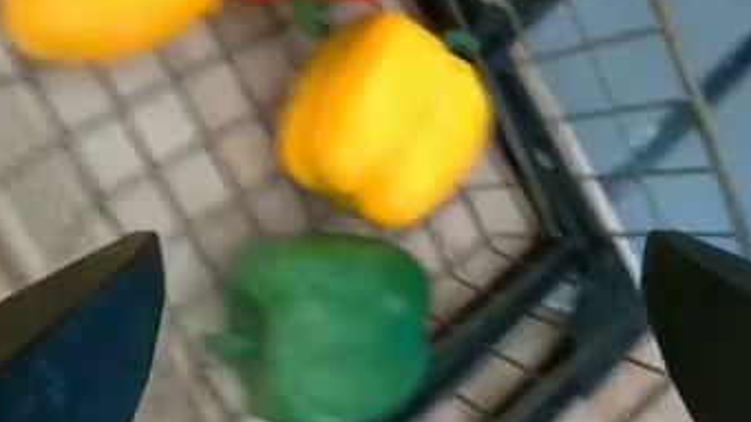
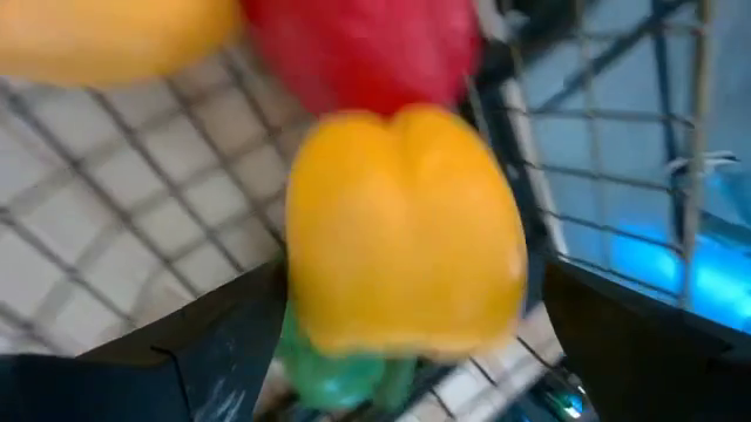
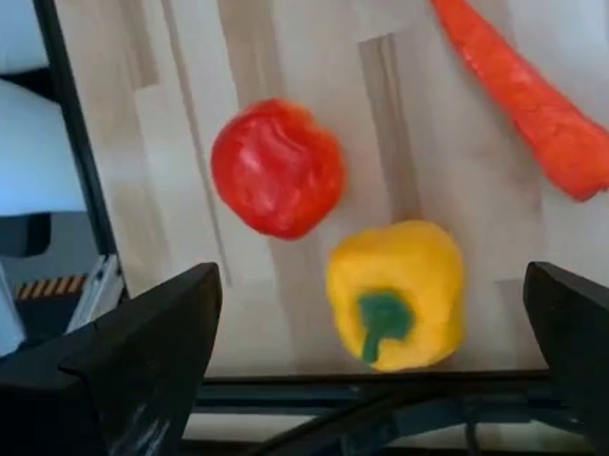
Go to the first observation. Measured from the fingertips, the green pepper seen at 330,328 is 155mm away.
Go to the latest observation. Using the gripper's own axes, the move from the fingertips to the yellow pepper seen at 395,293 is 18mm to the right, 56mm down and 89mm forward.
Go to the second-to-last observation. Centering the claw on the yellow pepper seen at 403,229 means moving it 5mm to the left and 19mm up.
